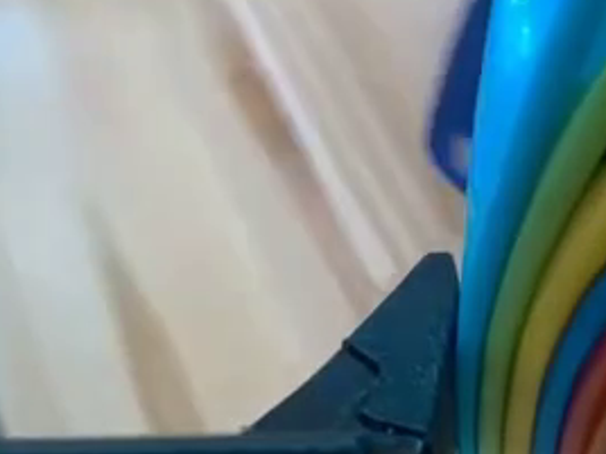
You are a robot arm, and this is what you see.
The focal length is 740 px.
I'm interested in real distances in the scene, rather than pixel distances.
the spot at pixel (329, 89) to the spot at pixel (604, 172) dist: 162 mm.
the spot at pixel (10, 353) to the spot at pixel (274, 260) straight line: 173 mm.
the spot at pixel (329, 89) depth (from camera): 217 mm.
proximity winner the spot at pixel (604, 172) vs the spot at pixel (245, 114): The spot at pixel (604, 172).
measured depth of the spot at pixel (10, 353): 358 mm.
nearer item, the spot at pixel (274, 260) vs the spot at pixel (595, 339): The spot at pixel (595, 339).
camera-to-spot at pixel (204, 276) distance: 264 mm.
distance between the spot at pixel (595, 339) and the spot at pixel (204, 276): 199 mm.
